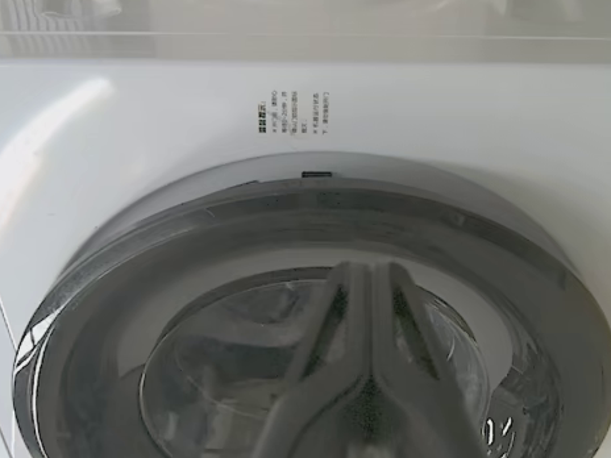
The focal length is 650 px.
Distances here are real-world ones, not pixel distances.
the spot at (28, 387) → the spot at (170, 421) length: 0.13 meters.
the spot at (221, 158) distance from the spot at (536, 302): 0.22 meters.
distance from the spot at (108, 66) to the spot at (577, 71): 0.28 meters.
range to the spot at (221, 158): 0.41 meters.
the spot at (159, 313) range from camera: 0.46 meters.
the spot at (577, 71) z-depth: 0.37 meters.
